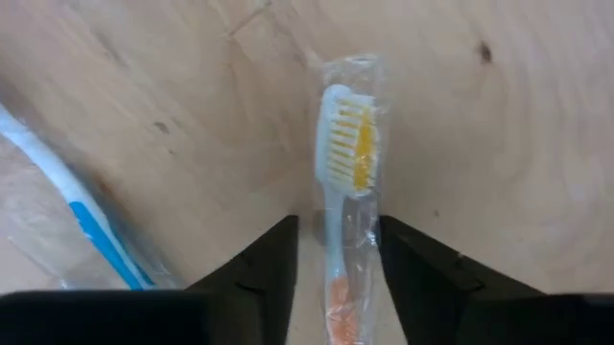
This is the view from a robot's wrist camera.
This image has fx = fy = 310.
Prompt: I need the offset from my fingertips to the white-and-orange toothbrush @ (x=347, y=164) along my own left/right, up/down and forward/back axes. (Unit: centimeters) Return JSON. Positive means right and up and forward.
Response: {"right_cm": 0.1, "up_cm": 2.7, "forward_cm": -1.0}

